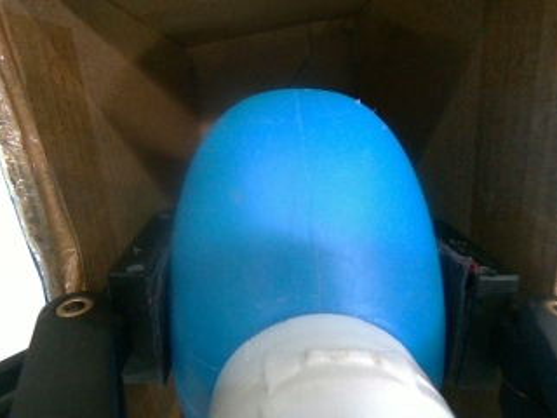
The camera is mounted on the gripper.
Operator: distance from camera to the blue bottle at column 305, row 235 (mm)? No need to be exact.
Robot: 71 mm
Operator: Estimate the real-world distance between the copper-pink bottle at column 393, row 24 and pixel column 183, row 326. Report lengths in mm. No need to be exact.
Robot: I don't see any copper-pink bottle in this image.
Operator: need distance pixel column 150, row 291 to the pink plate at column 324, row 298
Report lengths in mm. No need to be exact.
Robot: I don't see the pink plate anywhere in the frame.
